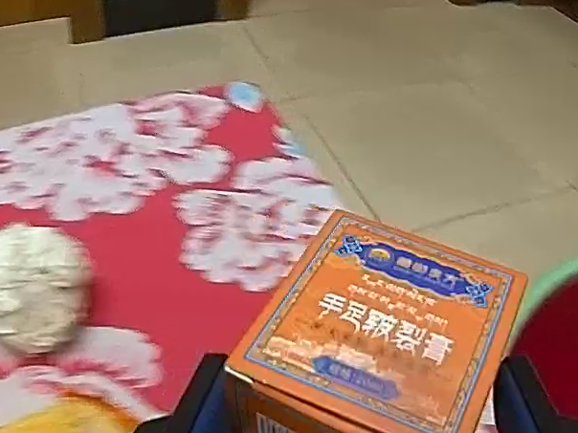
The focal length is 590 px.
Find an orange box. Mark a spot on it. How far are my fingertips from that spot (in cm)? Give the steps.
Where the fingertips would meet: at (372, 370), depth ≈ 13.1 cm
Orange box: at (361, 379), depth ≈ 9.9 cm
Forward = object depth - fingertip depth = 9.9 - 13.1 = -3.2 cm
Right of the fingertips ≈ -0.2 cm
Down from the fingertips ≈ -0.7 cm
Straight-line distance = sqrt(forward^2 + right^2 + down^2) = sqrt((-3.2)^2 + (-0.2)^2 + (-0.7)^2) = 3.3 cm
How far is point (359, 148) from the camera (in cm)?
131.1
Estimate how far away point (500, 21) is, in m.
2.006
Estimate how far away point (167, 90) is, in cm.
137.3
